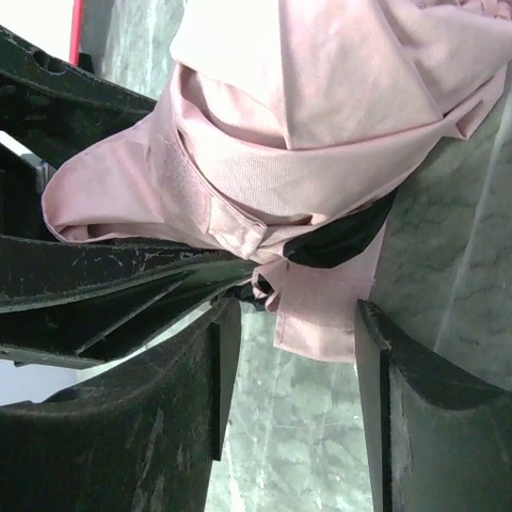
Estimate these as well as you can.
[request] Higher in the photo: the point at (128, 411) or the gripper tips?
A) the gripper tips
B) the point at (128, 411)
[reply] A) the gripper tips
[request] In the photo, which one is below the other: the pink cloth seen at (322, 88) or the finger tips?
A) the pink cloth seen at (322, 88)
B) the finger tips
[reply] B) the finger tips
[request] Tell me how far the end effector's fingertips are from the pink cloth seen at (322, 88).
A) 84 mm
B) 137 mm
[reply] A) 84 mm
